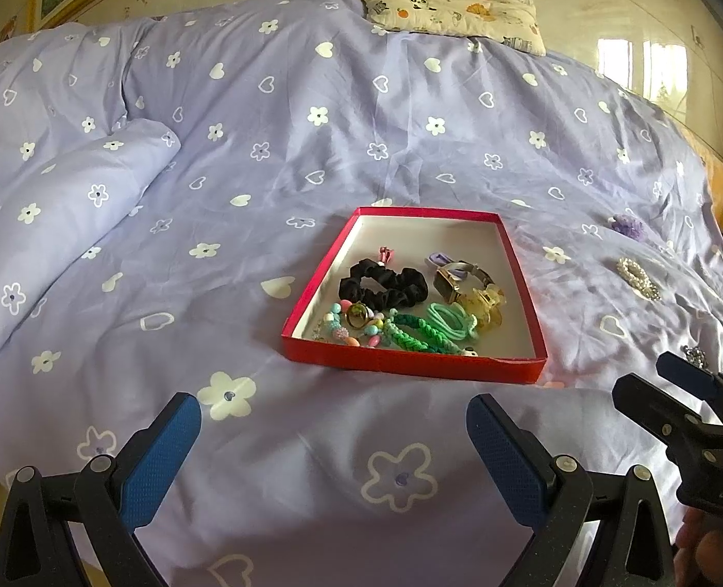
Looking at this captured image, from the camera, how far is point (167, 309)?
0.968 ft

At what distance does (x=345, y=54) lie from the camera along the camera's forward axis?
51.3 centimetres

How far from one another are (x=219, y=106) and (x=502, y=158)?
2.037ft

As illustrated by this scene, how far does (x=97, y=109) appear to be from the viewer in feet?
1.630

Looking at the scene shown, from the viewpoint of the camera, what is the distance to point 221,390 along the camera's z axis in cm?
21.1

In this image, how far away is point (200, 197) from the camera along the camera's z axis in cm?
52.1

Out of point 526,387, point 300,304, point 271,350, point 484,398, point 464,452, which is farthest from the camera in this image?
point 300,304

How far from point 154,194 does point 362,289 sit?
0.528m

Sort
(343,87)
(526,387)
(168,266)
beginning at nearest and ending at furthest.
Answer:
(526,387) → (168,266) → (343,87)

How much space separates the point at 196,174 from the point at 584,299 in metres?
0.707

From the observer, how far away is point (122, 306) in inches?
11.55

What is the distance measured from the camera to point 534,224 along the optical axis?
444 millimetres

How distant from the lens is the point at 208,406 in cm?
19.7

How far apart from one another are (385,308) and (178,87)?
0.706 meters

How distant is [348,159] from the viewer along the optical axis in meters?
0.572

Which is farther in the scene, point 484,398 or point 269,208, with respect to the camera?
point 269,208

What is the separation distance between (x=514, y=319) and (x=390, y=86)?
0.523 metres

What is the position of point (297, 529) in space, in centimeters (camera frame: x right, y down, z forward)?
(-3.3, 13.1, 13.9)

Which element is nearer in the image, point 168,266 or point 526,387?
point 526,387

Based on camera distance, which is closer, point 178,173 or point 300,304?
point 300,304

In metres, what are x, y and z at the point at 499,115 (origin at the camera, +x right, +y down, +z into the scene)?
(0.314, -0.395, 0.579)

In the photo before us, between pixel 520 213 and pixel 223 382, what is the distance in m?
0.487

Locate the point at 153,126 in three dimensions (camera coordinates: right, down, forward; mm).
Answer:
(-476, -402, 553)
